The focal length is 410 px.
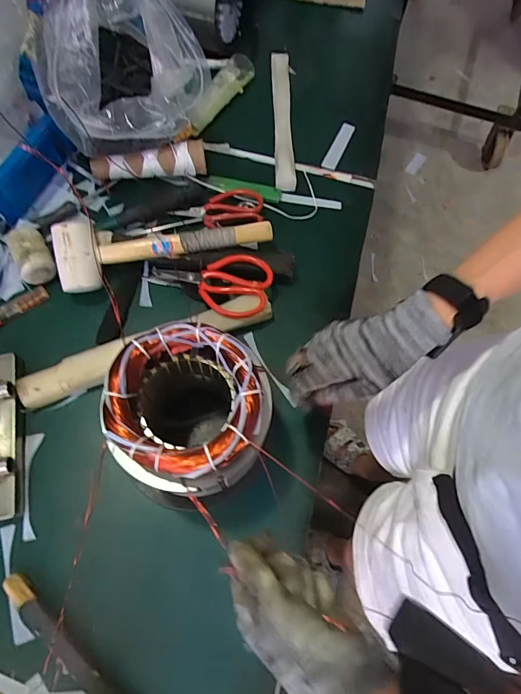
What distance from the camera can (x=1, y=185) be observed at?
56.9 cm

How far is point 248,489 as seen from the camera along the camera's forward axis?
483mm

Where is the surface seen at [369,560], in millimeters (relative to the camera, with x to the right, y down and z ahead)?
(137, 267, 514)

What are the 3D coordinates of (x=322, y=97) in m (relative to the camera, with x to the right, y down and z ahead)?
(0.132, -0.527, 0.867)

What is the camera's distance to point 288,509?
18.93 inches

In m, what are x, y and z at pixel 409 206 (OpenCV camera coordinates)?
(0.585, -0.550, 1.613)

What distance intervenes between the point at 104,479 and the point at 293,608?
27.9cm

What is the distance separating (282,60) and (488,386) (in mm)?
661

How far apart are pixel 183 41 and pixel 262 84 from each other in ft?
0.75

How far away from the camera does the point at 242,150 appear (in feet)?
2.23

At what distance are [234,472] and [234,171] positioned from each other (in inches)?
19.13

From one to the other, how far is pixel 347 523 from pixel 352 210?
891 mm

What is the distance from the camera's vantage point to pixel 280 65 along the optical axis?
722 millimetres

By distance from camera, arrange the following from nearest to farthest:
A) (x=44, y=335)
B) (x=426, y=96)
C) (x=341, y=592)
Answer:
(x=44, y=335) < (x=341, y=592) < (x=426, y=96)

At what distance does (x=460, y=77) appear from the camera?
6.217 ft

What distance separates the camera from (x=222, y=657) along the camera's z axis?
1.428 feet

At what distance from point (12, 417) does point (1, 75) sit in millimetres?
441

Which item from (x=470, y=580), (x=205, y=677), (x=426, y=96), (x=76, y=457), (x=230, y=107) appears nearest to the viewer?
(x=470, y=580)

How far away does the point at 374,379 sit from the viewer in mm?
376

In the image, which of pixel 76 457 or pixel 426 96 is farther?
pixel 426 96

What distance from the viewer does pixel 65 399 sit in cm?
52.8

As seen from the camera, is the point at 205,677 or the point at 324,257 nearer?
the point at 205,677

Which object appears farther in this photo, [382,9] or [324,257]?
[382,9]
